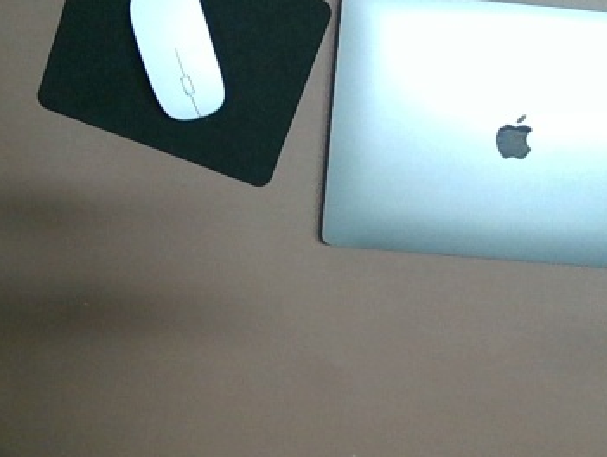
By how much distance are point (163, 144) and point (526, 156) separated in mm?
304

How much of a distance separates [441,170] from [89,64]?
30.5cm

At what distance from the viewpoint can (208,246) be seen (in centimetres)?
58.1

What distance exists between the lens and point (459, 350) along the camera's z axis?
599 mm

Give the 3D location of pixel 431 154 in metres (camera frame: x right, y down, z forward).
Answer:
(0.106, -0.061, 0.559)

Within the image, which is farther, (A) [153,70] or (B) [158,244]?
(B) [158,244]

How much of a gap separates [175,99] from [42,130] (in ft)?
0.398

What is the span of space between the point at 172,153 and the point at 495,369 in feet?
1.126

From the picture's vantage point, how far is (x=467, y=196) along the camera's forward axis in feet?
1.855

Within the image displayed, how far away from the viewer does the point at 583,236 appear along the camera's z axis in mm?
573

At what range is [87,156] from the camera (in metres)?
0.567

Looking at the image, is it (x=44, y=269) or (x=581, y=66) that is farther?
(x=44, y=269)

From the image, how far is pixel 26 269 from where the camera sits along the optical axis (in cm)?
58.6

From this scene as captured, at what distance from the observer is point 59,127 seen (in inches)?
22.13

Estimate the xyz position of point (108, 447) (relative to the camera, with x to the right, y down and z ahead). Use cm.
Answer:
(-18.1, 20.2, 61.8)

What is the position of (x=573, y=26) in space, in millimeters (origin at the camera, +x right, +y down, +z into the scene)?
(218, -163, 539)

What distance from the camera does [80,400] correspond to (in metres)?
0.609

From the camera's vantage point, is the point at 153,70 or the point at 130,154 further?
the point at 130,154

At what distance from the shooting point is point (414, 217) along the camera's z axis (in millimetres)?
569

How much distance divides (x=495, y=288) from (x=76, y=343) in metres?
0.375

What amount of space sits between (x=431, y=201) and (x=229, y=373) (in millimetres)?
235
